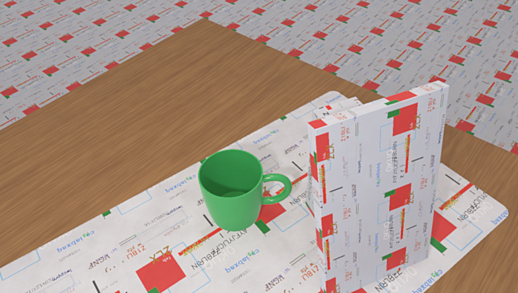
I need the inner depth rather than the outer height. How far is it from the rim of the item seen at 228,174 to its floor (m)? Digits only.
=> 0.076
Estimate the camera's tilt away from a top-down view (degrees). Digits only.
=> 44
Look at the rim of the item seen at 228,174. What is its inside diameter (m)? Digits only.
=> 0.075
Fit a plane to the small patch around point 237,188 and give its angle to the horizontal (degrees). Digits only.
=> 78
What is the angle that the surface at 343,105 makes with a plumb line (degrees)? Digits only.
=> 90
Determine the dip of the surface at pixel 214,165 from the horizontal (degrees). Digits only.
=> 88
